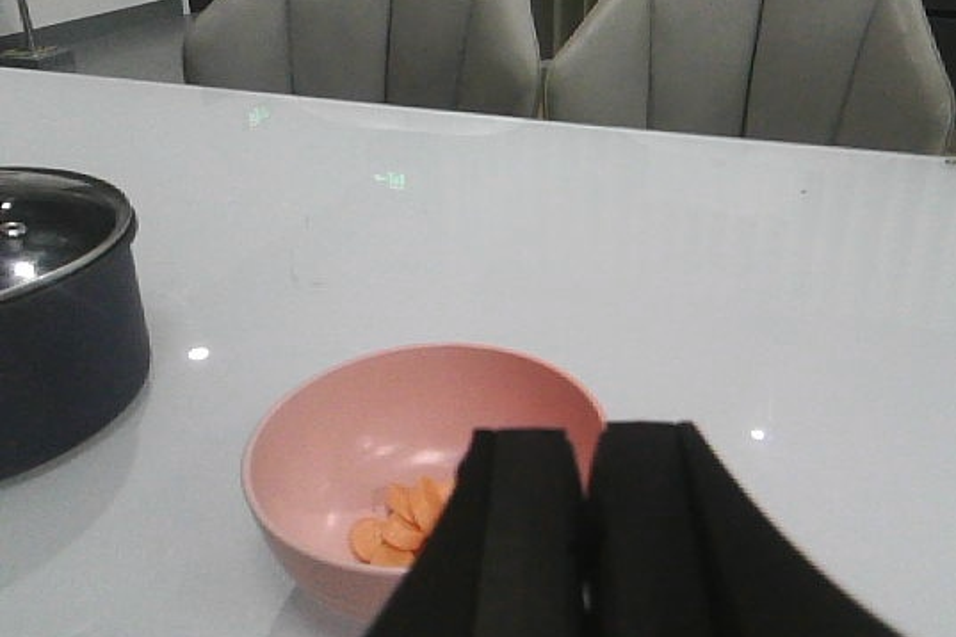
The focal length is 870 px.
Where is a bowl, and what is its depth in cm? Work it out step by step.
Location: (323, 454)
Opposite edges: (270, 545), (550, 365)
Apparent span = √((550 - 270)² + (545 - 365)²) = 333 px
Physical span ≈ 13.2 cm
Distance from the camera = focal length · physical span / apparent span = 870 · 13.2 / 333 = 34.5 cm
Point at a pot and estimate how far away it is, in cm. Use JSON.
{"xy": [63, 317], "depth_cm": 37.9}
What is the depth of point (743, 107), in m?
1.148
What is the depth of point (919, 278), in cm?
59.6
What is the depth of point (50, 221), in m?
0.494
